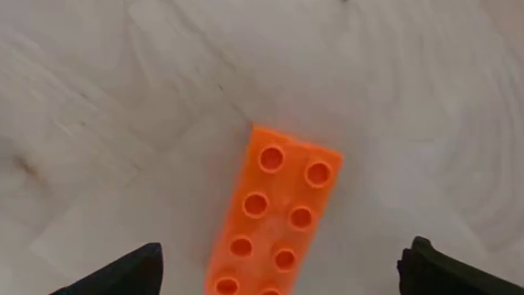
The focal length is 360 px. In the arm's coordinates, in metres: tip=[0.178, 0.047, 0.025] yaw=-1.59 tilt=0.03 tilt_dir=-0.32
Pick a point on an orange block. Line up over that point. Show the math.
Orange block: pixel (272, 233)
Going straight down, the gripper lands at: (274, 241)
Offset right in the image: about -0.001 m
Offset up in the image: about 0.002 m
Image right, in the arm's axes = (cos(yaw), sin(yaw)) = (cos(-1.59), sin(-1.59)) = (-0.019, -1.000)
Image up, in the arm's axes = (-sin(yaw), cos(yaw)) = (1.000, -0.019)
Move = offset right * image right + offset up * image up = -0.001 * (-0.019, -1.000) + 0.002 * (1.000, -0.019) = (0.002, 0.001) m
Target = tip + move = (0.178, 0.047) + (0.002, 0.001) = (0.180, 0.048) m
Length of the move = sqrt(0.002^2 + 0.001^2) = 0.002 m
Lined up to begin with (within 0.02 m)? 0.002 < 0.02, so yes
